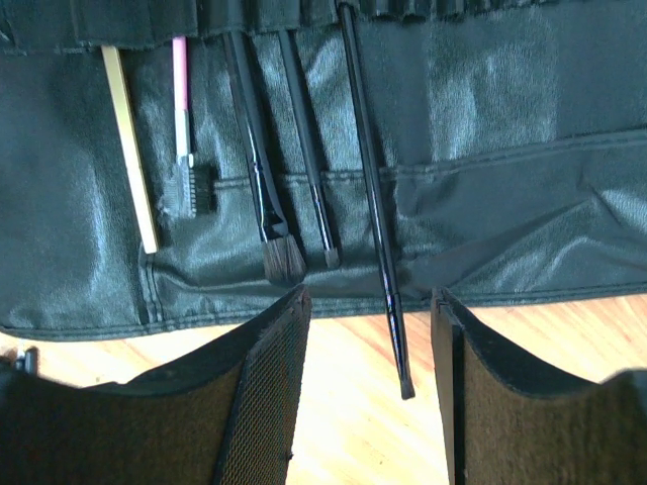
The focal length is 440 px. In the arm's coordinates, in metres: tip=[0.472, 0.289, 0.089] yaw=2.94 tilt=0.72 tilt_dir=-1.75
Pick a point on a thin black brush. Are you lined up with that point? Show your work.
Thin black brush: pixel (284, 260)
Where the gripper would land if lowered straight down: (379, 263)
Gap right in the image ≈ -0.045 m
Gap up in the image ≈ 0.001 m
Image right, in the arm's axes = (cos(yaw), sin(yaw)) = (cos(2.94), sin(2.94)) = (-0.980, 0.200)
Image up, in the arm's axes = (-sin(yaw), cos(yaw)) = (-0.200, -0.980)
Move = gap right × image right + gap up × image up = -0.045 × (-0.980, 0.200) + 0.001 × (-0.200, -0.980) = (0.044, -0.010) m
Target = tip + move = (0.472, 0.289) + (0.044, -0.010) = (0.516, 0.279) m
Distance to move = √(0.044² + (-0.010)²) = 0.045 m
Lined up (within 0.02 m)? 0.045 ≥ 0.02, so no
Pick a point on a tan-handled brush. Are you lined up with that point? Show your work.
Tan-handled brush: pixel (108, 51)
Where the gripper would land if lowered straight down: (379, 263)
Gap right in the image ≈ -0.123 m
Gap up in the image ≈ 0.096 m
Image right, in the arm's axes = (cos(yaw), sin(yaw)) = (cos(2.94), sin(2.94)) = (-0.980, 0.200)
Image up, in the arm's axes = (-sin(yaw), cos(yaw)) = (-0.200, -0.980)
Move = gap right × image right + gap up × image up = -0.123 × (-0.980, 0.200) + 0.096 × (-0.200, -0.980) = (0.101, -0.119) m
Target = tip + move = (0.472, 0.289) + (0.101, -0.119) = (0.573, 0.170) m
Distance to move = √(0.101² + (-0.119)²) = 0.156 m
Lined up (within 0.02 m)? 0.156 ≥ 0.02, so no
